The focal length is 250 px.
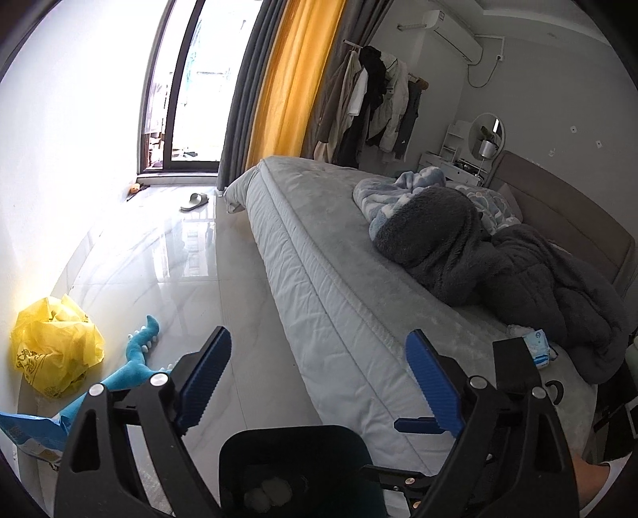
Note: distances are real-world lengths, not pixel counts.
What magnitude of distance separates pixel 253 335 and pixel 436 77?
2.77m

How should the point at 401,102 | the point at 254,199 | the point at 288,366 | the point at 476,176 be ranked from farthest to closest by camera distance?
the point at 476,176
the point at 401,102
the point at 254,199
the point at 288,366

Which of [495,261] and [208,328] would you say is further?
[208,328]

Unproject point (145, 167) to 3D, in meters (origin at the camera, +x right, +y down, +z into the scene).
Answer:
(-1.464, -0.823, 1.592)

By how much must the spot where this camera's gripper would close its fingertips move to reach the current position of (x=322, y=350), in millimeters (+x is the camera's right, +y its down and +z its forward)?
(8, 111, 268)

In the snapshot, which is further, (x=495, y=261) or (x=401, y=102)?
(x=401, y=102)

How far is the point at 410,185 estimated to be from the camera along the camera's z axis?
0.72 metres

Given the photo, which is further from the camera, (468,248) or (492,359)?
(468,248)

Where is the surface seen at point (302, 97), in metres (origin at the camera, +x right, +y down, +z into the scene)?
(-0.115, -1.225, 1.500)

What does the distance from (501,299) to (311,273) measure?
0.37 meters

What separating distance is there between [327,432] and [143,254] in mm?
1063

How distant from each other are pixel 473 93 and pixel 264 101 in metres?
2.25

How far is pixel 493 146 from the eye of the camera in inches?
64.63

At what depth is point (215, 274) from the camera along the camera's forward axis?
3.134 feet

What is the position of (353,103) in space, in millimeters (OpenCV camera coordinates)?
(246, -1104, 1417)

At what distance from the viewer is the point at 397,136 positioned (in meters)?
1.81

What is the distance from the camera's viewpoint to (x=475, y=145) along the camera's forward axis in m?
1.95

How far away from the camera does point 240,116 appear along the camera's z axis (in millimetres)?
1405

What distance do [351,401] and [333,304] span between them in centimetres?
16.4

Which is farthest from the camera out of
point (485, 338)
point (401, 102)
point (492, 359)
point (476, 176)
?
point (476, 176)

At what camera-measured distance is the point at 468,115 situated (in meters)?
1.94

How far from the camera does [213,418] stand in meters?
0.50

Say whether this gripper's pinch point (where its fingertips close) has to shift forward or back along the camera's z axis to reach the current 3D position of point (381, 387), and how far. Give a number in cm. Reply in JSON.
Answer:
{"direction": "forward", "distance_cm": 15.6}

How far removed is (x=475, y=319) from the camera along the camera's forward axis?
374mm

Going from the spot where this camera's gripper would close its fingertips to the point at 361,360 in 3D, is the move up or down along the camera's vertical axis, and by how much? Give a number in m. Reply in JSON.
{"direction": "down", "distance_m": 0.101}

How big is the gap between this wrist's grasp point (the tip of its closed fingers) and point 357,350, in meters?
0.23

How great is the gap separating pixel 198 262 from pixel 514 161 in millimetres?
2543
